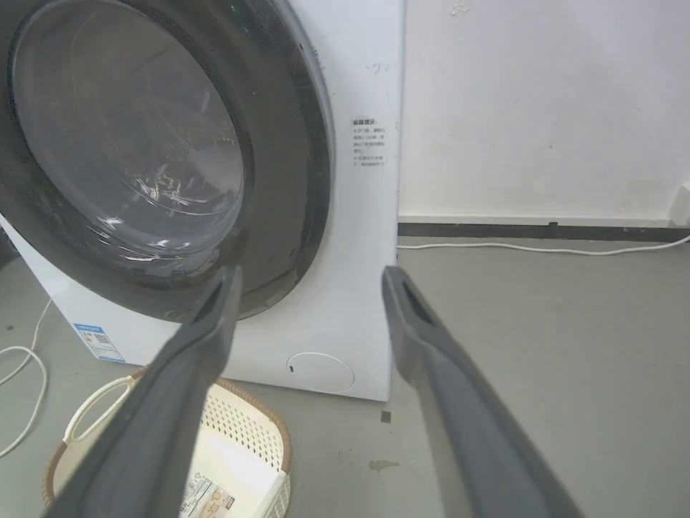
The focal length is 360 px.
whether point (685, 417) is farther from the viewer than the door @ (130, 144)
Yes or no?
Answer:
yes
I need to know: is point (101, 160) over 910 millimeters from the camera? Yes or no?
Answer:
no
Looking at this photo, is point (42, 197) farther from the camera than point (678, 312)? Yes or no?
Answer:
no
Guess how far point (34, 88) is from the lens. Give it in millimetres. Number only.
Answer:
369
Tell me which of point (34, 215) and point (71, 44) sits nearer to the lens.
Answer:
point (71, 44)
